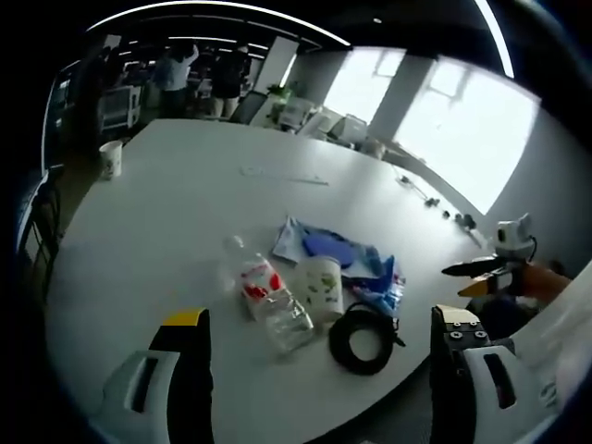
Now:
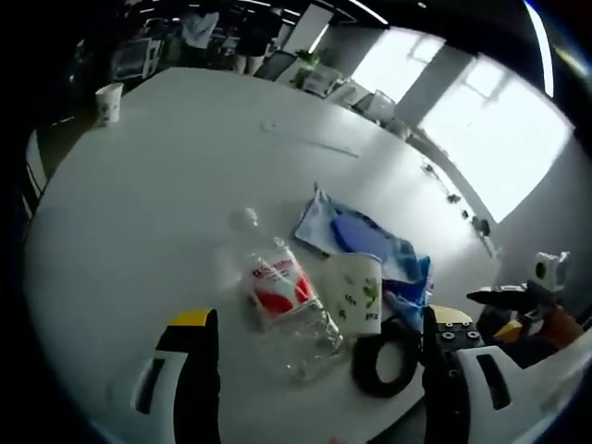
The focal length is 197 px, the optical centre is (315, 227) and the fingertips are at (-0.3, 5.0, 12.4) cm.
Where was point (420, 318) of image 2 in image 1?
[389, 306]
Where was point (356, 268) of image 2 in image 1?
[314, 266]
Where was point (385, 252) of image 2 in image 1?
[351, 257]
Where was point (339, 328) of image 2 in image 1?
[308, 310]
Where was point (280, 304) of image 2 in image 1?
[260, 294]
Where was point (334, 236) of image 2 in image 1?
[305, 250]
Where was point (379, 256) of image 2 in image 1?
[338, 258]
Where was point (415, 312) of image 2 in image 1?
[383, 300]
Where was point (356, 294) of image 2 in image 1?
[316, 284]
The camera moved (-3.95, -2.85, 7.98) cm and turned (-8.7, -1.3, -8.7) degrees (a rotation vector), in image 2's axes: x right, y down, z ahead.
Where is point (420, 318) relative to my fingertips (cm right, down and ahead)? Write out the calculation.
In image 1: (389, 306)
Lens distortion: too large to triangulate
Estimated depth ≈ 23.7 cm
Right of the camera ≈ 15.5 cm
Down from the camera ≈ 13.3 cm
Offset = (right, down, depth) - fingertips = (15.5, 13.3, 23.7) - (-0.3, 5.0, 12.4) = (15.8, 8.3, 11.3) cm
Would closing now pinch that exact spot? no
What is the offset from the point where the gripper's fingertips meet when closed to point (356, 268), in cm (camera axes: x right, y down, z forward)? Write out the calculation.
In image 1: (314, 266)
Lens distortion: small
With the camera's turn undone = (314, 266) rotated by (8.7, 1.3, 8.7) degrees = (315, 235)
Shift in x = 315 - 356 = -41 px
Pixels from centre = 315 - 315 = 0 px
Depth = (focal length · move right - pixels from centre · move ahead) / shift = (197 · (-3.95) - 0 · 7.98) / (-41) = (-778.15 - 0) / (-41) = -778.15 / (-41) = 19.0 cm
Right of the camera ≈ 4.1 cm
Down from the camera ≈ 4.1 cm
Offset = (right, down, depth) - fingertips = (4.1, 4.1, 19.0) - (-0.3, 5.0, 12.4) = (4.4, -0.9, 6.6) cm
Would closing now pinch that exact spot? no
